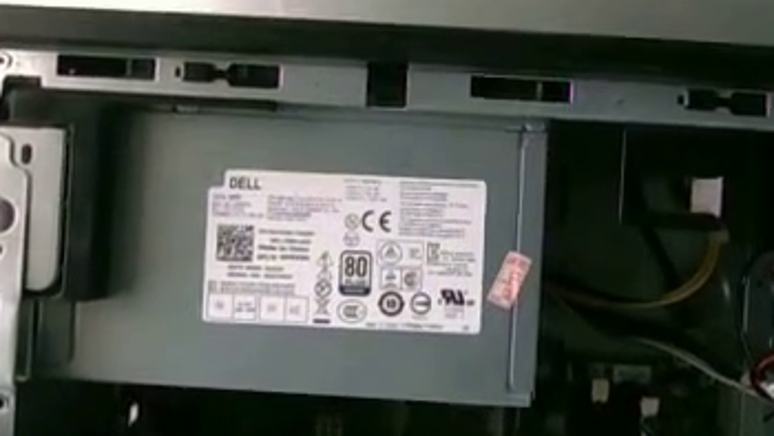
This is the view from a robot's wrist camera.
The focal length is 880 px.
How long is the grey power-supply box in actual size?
It's about 12.0 cm long.

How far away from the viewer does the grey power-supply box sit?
The depth is 24.4 cm.

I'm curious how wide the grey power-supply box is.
Just about 7.7 cm.

